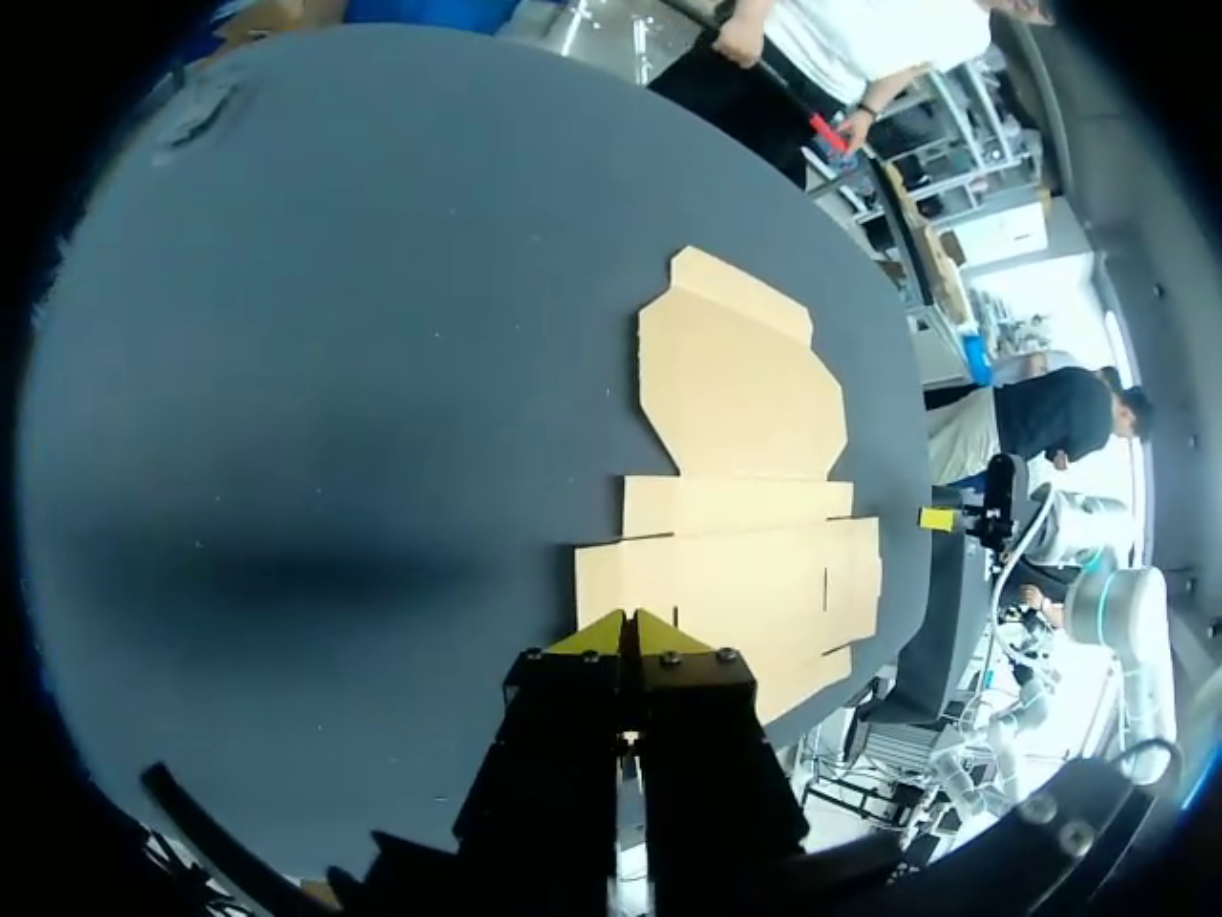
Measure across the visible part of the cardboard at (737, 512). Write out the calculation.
True size ≈ 3.7 cm
Edges: (737, 480), (737, 530)
Apparent size = 530 − 480 = 50 px
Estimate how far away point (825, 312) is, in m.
0.410
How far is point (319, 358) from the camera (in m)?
0.149
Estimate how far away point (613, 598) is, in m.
0.228
